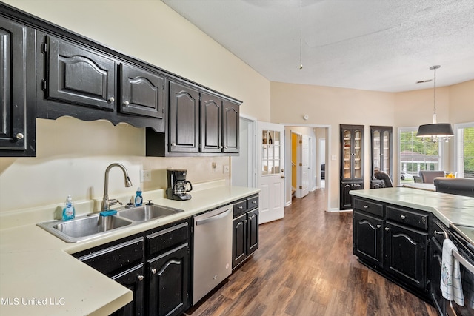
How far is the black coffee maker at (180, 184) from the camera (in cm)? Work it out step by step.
Edges: (179, 169), (179, 200)
Physical span: about 33.8 cm
Apparent span = 200 - 169 = 31 px
Focal length: about 220 px
Depth = focal length * physical span / apparent span = 220 * 33.8 / 31 = 239.9 cm
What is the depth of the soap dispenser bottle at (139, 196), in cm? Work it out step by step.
Edges: (138, 187), (138, 206)
Physical span: about 17.7 cm
Apparent span = 206 - 187 = 19 px
Depth = focal length * physical span / apparent span = 220 * 17.7 / 19 = 204.9 cm
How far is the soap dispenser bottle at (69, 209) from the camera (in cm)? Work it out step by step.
Edges: (68, 195), (68, 220)
Physical span: about 18.0 cm
Apparent span = 220 - 195 = 25 px
Depth = focal length * physical span / apparent span = 220 * 18.0 / 25 = 158.4 cm
